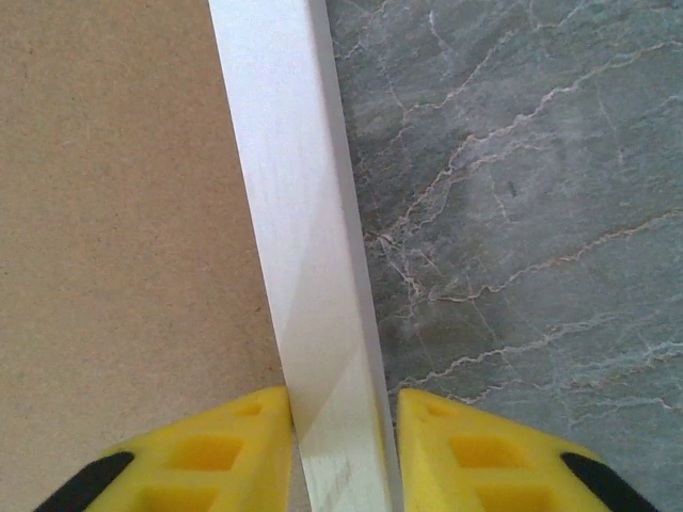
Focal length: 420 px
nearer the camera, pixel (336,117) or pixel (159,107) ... Pixel (336,117)
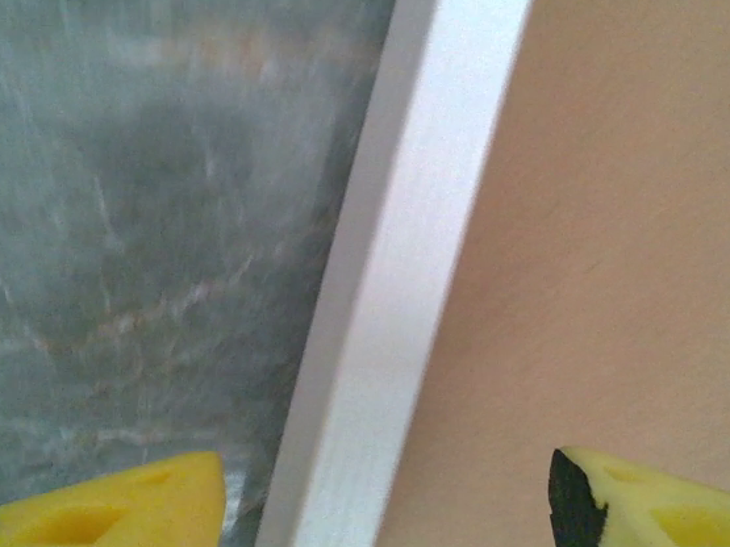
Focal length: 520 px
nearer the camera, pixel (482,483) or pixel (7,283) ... Pixel (7,283)
